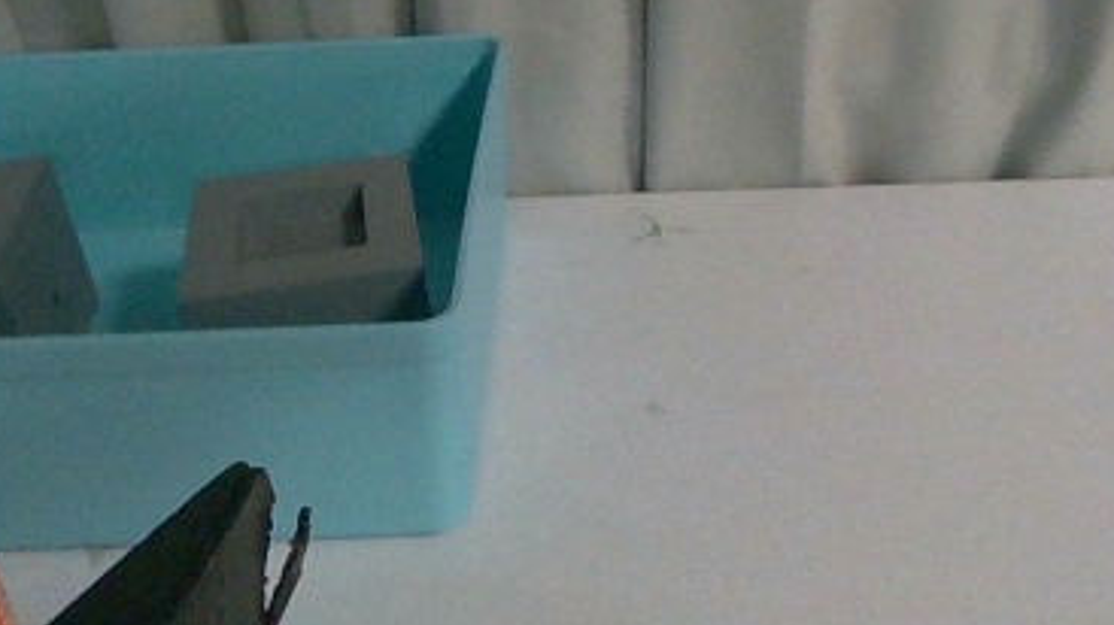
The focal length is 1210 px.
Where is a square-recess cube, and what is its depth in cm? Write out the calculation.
Position in the image: (305, 247)
Edge pixels: (188, 252), (418, 236)
Span in pixels = √((418 − 188)² + (252 − 236)²) = 231 px
Physical span ≈ 8.7 cm
Distance = focal length × physical span / span in pixels = 1210 × 8.7 / 231 = 45.6 cm
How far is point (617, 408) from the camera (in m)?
0.511
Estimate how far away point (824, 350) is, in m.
0.540
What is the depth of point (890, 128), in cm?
64.8
